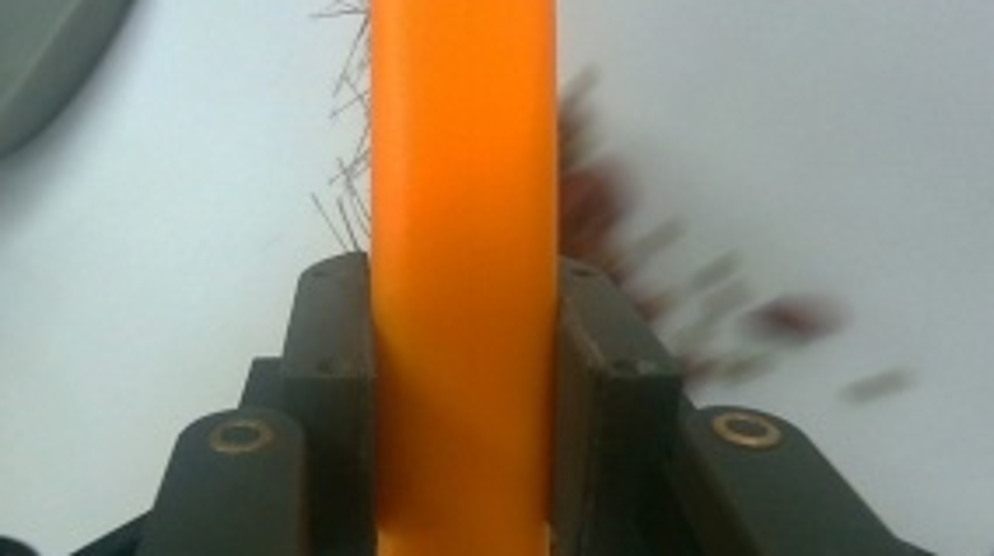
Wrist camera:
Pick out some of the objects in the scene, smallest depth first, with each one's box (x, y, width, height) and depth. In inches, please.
brown debris piece: [840, 367, 74, 35]; 6.0 in
brown debris piece: [746, 294, 101, 49]; 6.4 in
brown debris piece: [718, 353, 59, 32]; 6.6 in
brown debris piece: [700, 280, 52, 42]; 6.7 in
brown debris piece: [690, 252, 52, 38]; 6.8 in

